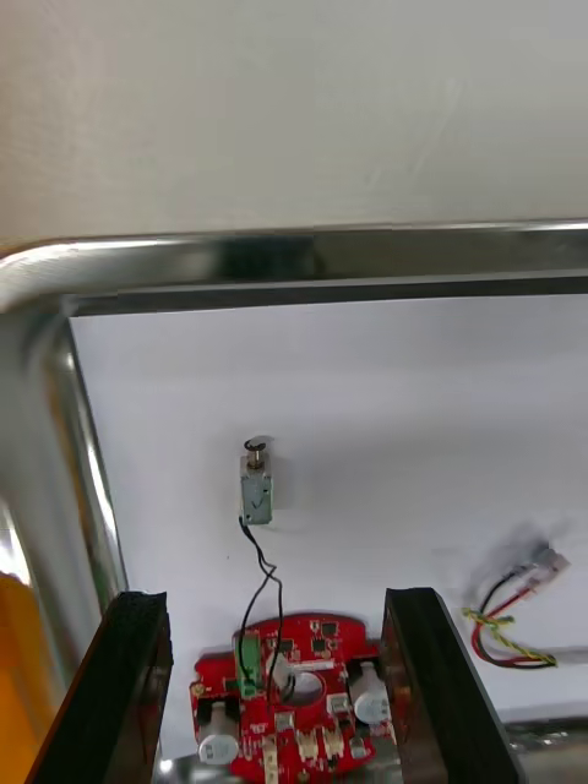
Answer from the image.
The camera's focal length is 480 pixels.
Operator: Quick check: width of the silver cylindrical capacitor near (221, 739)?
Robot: 16 millimetres
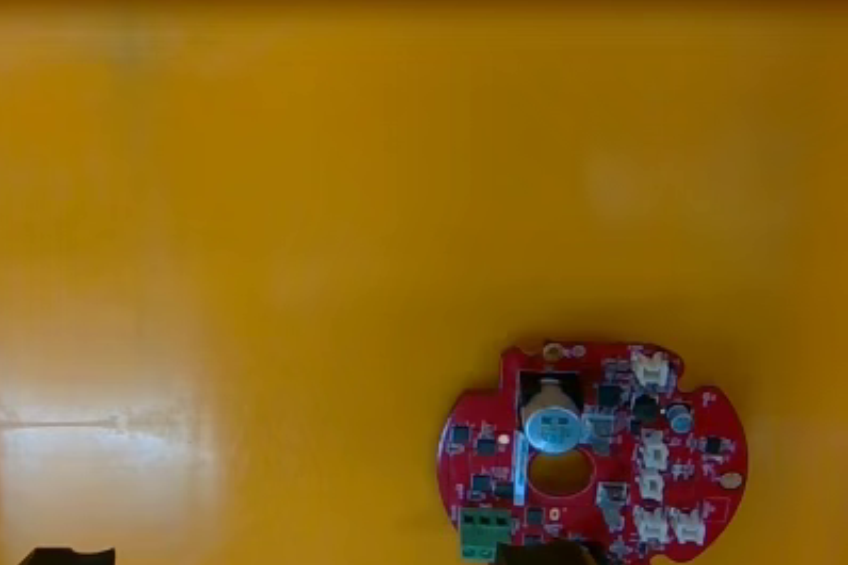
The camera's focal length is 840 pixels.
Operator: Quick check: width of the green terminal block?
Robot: 16 millimetres
